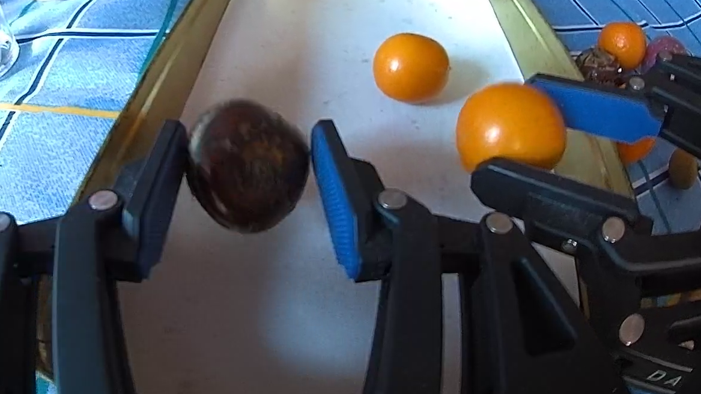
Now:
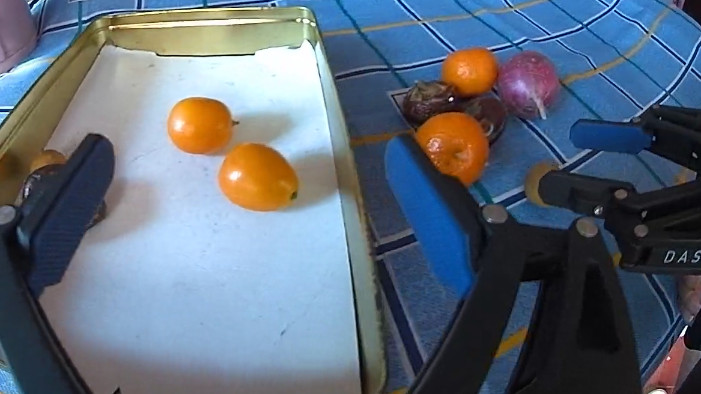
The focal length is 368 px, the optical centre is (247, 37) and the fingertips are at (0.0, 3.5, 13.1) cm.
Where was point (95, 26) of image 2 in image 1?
out of view
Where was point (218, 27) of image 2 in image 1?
out of view
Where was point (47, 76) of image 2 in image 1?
out of view
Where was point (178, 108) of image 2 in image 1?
[390, 45]
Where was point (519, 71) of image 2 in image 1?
[667, 54]
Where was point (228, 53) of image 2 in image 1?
out of view
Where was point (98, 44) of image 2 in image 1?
out of view
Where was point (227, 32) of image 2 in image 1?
out of view
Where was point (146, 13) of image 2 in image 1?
out of view
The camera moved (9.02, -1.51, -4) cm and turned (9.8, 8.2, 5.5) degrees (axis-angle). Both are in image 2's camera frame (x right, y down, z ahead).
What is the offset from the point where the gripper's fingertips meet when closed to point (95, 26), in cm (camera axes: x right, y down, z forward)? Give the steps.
In image 1: out of view, so can't triangulate
Estimated depth ~ 30.8 cm
Right of the camera ~ -13.5 cm
Down from the camera ~ -1.0 cm
From the fingertips = (right, down, depth) - fingertips = (-13.5, -1.0, 30.8) - (0.0, 3.5, 13.1) = (-13.5, -4.5, 17.7) cm
Between the fingers? no
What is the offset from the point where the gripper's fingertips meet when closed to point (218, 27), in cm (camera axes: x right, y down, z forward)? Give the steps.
In image 1: out of view, so can't triangulate
Estimated depth ~ 31.8 cm
Right of the camera = (x - centre x) * depth / focal length = (218 - 247) * 31.8 / 368 = -2.5 cm
Down from the camera = (y - centre y) * depth / focal length = (27 - 37) * 31.8 / 368 = -0.9 cm
From the fingertips = (right, down, depth) - fingertips = (-2.5, -0.9, 31.8) - (0.0, 3.5, 13.1) = (-2.5, -4.4, 18.7) cm
Between the fingers? no
